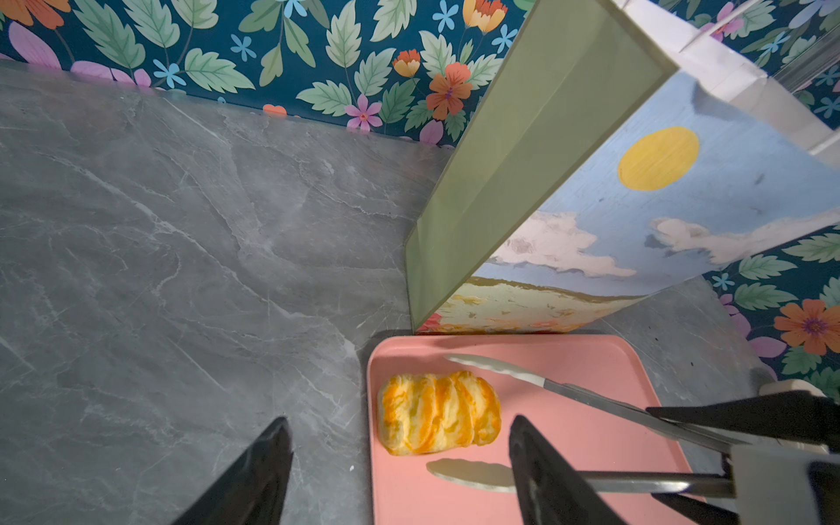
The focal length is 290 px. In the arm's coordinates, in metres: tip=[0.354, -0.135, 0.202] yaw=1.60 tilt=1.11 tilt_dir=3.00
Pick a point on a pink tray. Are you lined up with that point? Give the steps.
Pink tray: at (599, 442)
Spot straight below the gripper: (324, 467)
Error right in the image ≈ 0.301 m
Error up in the image ≈ 0.023 m
Image right, in the arm's axes = (cos(yaw), sin(yaw)) = (cos(1.60), sin(1.60)) = (-0.029, 1.000)
Image up, in the arm's axes = (-sin(yaw), cos(yaw)) = (-1.000, -0.029)
Move = error right * image right + error up * image up = 0.301 * (-0.029, 1.000) + 0.023 * (-1.000, -0.029) = (-0.032, 0.300) m
Target = tip + move = (0.354, -0.135) + (-0.032, 0.300) = (0.322, 0.165) m
Length of the move = sqrt((-0.032)^2 + 0.300^2) = 0.302 m
Lined up (within 0.02 m)? 0.302 >= 0.02, so no
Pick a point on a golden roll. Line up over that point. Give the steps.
Golden roll: at (439, 412)
Spot straight below the gripper: (324, 467)
Error right in the image ≈ 0.084 m
Error up in the image ≈ 0.035 m
Image right, in the arm's axes = (cos(yaw), sin(yaw)) = (cos(1.60), sin(1.60)) = (-0.029, 1.000)
Image up, in the arm's axes = (-sin(yaw), cos(yaw)) = (-1.000, -0.029)
Move = error right * image right + error up * image up = 0.084 * (-0.029, 1.000) + 0.035 * (-1.000, -0.029) = (-0.037, 0.083) m
Target = tip + move = (0.354, -0.135) + (-0.037, 0.083) = (0.317, -0.052) m
Length of the move = sqrt((-0.037)^2 + 0.083^2) = 0.091 m
Lined up already (within 0.02 m)? 0.091 >= 0.02, so no
